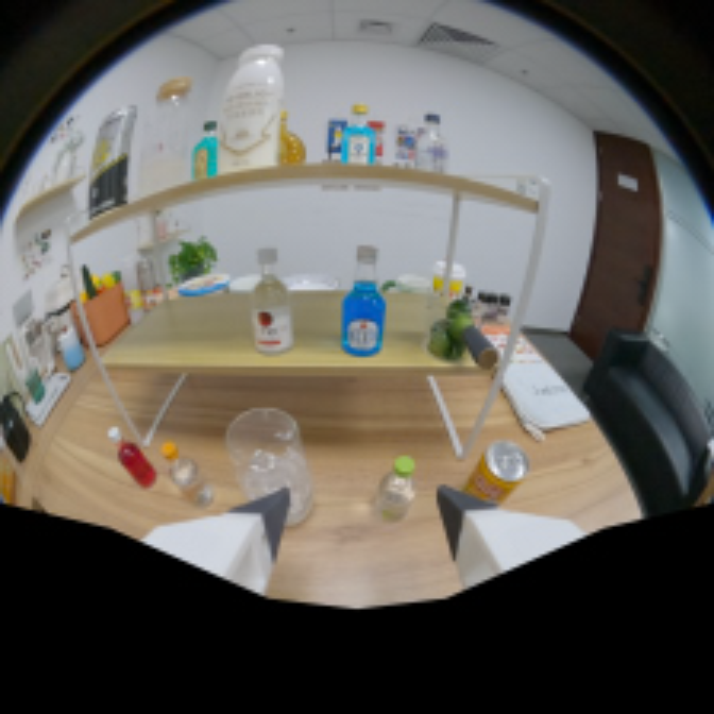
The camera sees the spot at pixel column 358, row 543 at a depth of 25.3 centimetres.
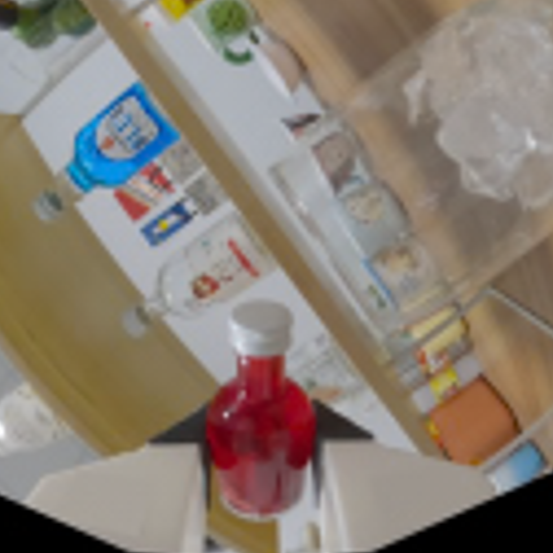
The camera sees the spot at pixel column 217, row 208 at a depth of 196.9 centimetres.
